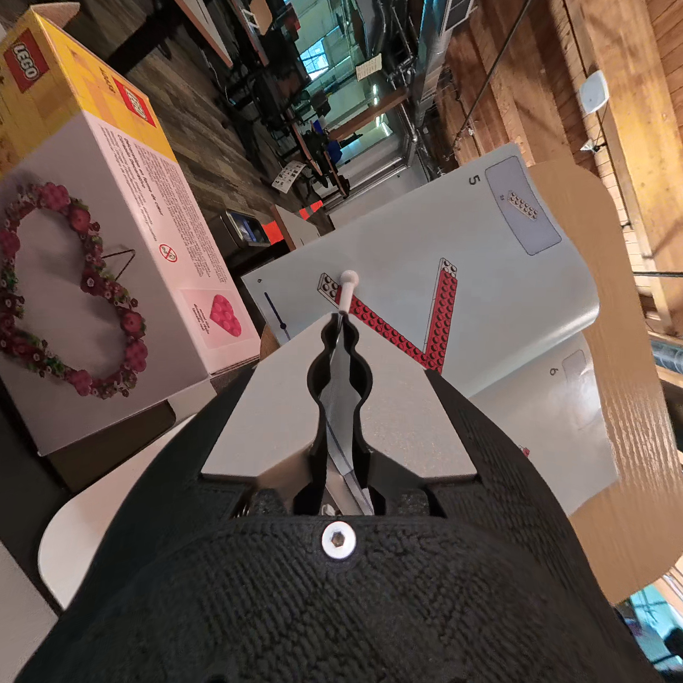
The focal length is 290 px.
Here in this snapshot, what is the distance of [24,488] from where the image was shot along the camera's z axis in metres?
0.17

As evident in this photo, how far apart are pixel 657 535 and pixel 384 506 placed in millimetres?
247

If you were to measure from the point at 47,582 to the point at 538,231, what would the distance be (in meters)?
0.33

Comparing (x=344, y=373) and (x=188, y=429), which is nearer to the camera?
(x=188, y=429)

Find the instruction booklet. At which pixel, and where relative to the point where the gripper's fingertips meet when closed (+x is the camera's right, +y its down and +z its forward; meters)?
(462, 265), offset (0.065, -0.027, 0.000)

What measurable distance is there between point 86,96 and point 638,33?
149.00 inches

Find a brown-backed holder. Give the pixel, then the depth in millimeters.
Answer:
(628, 370), 193 millimeters

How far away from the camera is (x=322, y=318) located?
0.411ft

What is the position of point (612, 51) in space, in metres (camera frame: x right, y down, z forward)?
(2.075, -2.225, 2.198)

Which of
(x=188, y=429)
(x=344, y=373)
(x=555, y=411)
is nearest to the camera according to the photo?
(x=188, y=429)

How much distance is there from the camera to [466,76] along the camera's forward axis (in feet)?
14.16

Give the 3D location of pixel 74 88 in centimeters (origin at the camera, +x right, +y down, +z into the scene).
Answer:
(-12.7, -12.1, 13.7)

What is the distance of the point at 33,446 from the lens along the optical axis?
0.582 feet

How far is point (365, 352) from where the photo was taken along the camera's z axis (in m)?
0.10

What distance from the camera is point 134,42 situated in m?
1.56

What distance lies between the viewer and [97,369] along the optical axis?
6.20 inches

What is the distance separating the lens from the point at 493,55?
3.49 meters

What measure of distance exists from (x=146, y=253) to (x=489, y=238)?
17.5cm

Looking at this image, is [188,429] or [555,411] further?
[555,411]
